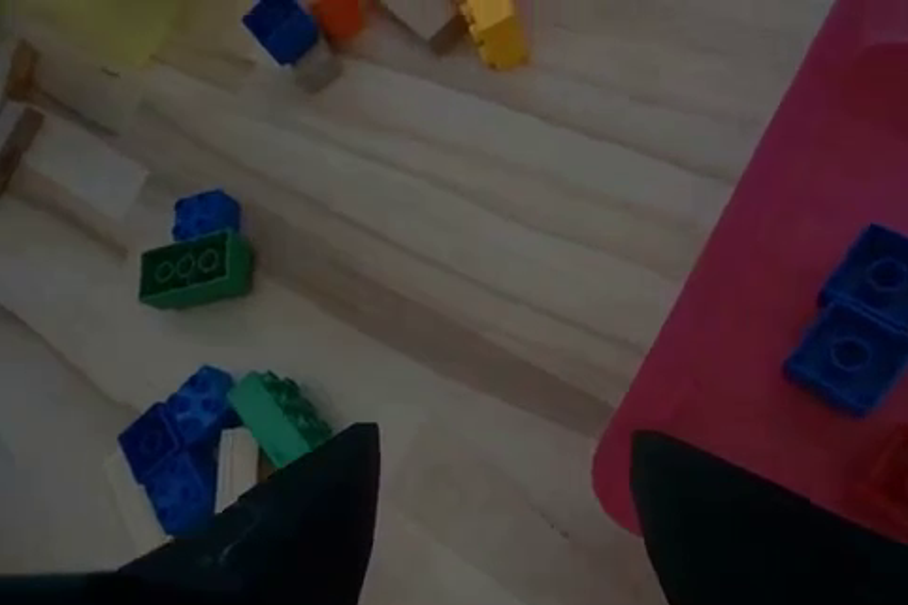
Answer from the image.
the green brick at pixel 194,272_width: 1.5 in
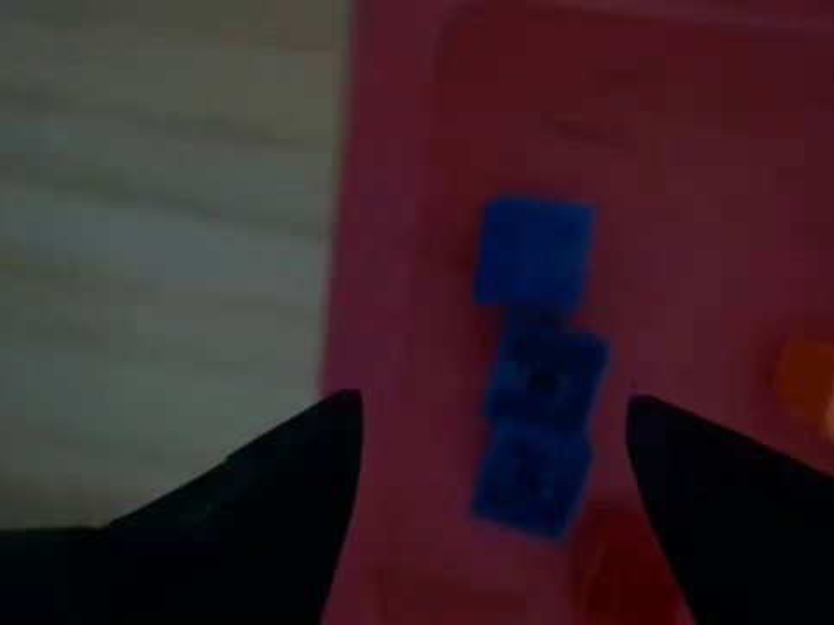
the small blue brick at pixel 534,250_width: 1.2 in
